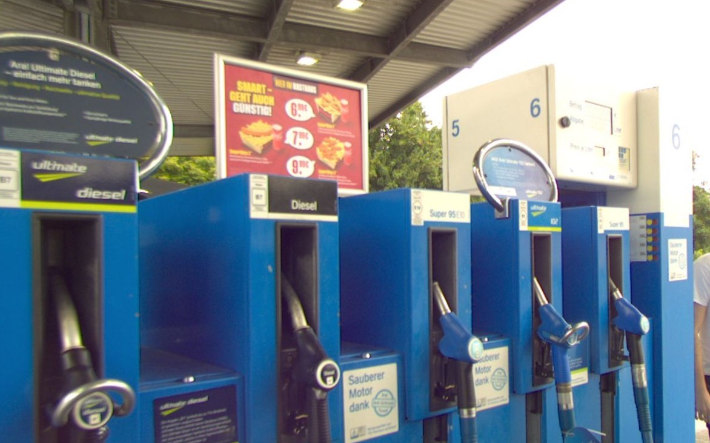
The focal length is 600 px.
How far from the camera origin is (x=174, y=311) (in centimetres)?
240

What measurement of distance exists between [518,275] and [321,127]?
3.14 feet

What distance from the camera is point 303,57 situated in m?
1.59

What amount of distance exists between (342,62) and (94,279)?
2.36 ft

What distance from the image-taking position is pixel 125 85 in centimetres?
109

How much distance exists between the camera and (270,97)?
135 centimetres

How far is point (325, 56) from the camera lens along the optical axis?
140 cm

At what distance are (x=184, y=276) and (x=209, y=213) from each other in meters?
24.9

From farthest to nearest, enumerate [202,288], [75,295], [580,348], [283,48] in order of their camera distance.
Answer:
[580,348] → [202,288] → [283,48] → [75,295]

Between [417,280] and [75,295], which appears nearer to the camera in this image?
[75,295]

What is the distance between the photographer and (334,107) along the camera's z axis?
59.9 inches

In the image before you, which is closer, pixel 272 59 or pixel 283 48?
pixel 272 59

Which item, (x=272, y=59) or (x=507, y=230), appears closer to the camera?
(x=272, y=59)

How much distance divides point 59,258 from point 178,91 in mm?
608

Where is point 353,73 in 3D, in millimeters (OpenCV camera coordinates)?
(0, -340, 1472)

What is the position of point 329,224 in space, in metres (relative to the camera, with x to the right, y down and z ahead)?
(-0.05, 0.01, 1.27)

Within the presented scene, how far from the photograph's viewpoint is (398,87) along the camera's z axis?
1.63 m

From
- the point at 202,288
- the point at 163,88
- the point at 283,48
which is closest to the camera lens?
the point at 163,88

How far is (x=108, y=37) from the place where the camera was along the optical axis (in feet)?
3.50

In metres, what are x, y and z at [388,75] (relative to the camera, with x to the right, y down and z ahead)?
(0.09, -0.35, 1.53)

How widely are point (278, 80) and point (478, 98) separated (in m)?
0.92

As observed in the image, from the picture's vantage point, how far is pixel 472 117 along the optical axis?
2.16 m

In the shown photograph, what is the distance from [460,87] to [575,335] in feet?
34.5
